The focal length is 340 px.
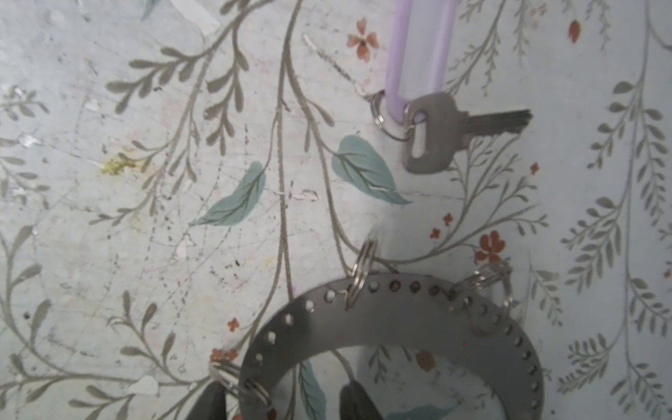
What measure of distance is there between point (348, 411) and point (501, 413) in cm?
9.7

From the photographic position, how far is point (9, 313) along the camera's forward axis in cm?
8.3

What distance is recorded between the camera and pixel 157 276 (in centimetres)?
9.7

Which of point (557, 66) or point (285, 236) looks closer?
point (285, 236)

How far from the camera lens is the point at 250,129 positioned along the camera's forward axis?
10.1 centimetres

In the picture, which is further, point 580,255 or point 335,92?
point 580,255

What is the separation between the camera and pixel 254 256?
0.352 ft

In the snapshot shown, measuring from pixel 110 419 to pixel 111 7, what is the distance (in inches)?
4.59

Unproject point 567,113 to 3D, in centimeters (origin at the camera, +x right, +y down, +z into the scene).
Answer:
(8.6, -3.4, 14.3)

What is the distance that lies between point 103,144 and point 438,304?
12.3 centimetres

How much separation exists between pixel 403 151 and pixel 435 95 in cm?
2.0

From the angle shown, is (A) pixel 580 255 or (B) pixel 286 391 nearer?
(B) pixel 286 391

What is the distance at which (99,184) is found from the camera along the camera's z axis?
0.287 ft

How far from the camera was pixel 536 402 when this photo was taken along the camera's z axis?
0.162 metres

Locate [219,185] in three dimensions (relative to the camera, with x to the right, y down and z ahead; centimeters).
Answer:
(-3.7, -0.7, 10.0)

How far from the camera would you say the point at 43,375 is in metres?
0.089

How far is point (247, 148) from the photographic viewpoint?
0.101 metres

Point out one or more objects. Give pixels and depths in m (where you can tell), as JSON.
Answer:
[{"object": "lilac tag", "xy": [420, 32], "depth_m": 0.111}, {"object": "keyring", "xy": [394, 317]}, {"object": "silver key", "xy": [440, 130], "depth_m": 0.122}]
